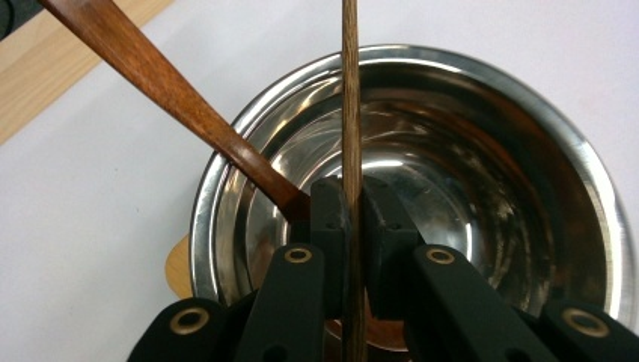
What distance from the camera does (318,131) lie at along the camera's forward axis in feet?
0.403

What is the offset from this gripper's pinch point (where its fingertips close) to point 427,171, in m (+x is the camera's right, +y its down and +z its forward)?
(0.039, -0.012, 0.035)

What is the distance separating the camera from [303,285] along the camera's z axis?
0.061 meters

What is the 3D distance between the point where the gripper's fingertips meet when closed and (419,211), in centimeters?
4.6

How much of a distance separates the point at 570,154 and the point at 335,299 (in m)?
0.094

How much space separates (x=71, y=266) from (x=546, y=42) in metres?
0.272

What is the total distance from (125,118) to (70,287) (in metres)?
0.089

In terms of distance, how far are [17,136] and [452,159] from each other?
226mm

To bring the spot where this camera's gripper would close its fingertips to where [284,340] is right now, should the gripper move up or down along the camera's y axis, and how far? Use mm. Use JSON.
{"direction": "down", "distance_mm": 16}

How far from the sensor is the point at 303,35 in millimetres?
188

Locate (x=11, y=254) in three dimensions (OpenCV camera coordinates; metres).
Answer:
(-0.151, 0.036, 0.159)

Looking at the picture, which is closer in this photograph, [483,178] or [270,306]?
[270,306]

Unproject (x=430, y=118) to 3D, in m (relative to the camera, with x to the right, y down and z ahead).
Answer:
(0.046, -0.026, 0.135)

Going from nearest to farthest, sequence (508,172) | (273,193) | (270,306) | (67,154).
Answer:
1. (270,306)
2. (273,193)
3. (508,172)
4. (67,154)

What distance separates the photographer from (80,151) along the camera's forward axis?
173 mm

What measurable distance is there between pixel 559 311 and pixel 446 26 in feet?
0.564

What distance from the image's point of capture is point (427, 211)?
0.144 m

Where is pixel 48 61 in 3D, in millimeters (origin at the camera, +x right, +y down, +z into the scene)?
(-180, -80, 216)

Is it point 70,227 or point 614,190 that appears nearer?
point 614,190

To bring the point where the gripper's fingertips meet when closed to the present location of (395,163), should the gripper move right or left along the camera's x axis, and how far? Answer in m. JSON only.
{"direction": "right", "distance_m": 0.025}

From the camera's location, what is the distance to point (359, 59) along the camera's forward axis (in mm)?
105

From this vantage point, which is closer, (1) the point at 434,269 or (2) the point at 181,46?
(1) the point at 434,269

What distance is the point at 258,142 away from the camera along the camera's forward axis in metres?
0.120

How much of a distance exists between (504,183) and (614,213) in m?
0.035

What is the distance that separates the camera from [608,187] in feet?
0.341

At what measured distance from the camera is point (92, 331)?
147 millimetres

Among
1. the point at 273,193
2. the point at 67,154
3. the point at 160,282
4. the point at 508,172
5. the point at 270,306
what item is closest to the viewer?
the point at 270,306
